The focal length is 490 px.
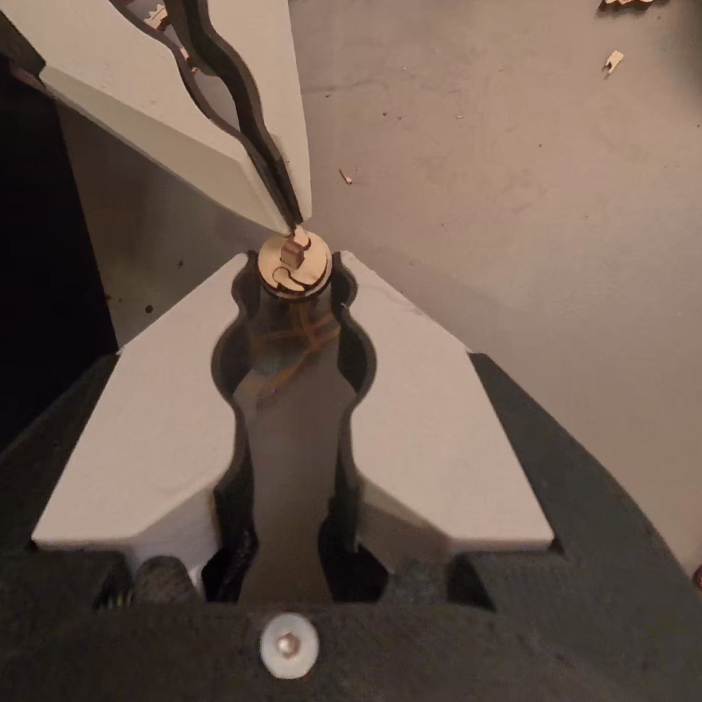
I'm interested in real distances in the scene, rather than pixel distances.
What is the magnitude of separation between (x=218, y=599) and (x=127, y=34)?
0.144 m

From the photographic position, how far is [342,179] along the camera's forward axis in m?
0.168

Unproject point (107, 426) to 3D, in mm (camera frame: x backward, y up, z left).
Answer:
(-76, -12, 39)

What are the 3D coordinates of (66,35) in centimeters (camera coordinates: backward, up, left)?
(-8.7, 6.3, 5.7)

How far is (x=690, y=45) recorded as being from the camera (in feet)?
0.564

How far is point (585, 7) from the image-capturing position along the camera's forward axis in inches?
6.96

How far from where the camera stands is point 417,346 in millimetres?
98

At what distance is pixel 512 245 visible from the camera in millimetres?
161

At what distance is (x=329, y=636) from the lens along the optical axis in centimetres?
5.4

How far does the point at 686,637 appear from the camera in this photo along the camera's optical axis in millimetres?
62

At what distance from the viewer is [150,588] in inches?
2.28

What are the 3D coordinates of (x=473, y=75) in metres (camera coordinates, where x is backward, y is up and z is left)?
(-0.174, 0.099, -0.042)

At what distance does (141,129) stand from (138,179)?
0.264 ft

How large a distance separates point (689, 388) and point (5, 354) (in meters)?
0.245

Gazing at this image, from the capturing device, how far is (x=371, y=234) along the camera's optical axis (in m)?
0.164
